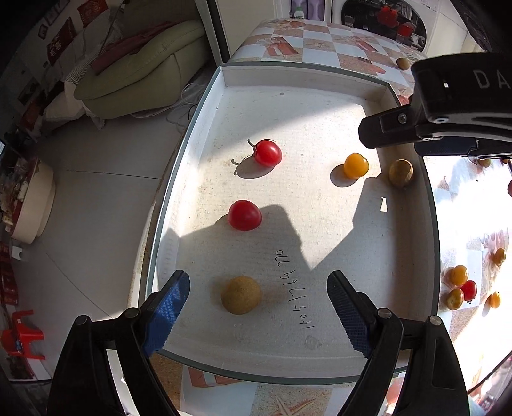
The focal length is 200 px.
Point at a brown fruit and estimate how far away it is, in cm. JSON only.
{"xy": [240, 296], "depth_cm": 11.3}
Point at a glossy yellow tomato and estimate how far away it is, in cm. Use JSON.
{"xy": [356, 166], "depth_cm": 14.1}
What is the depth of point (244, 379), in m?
0.089
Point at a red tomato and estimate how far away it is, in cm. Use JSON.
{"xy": [244, 215], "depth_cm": 13.3}
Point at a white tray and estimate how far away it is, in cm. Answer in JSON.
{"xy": [374, 231], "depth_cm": 13.9}
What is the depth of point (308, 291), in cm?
13.1
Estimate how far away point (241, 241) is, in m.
0.147
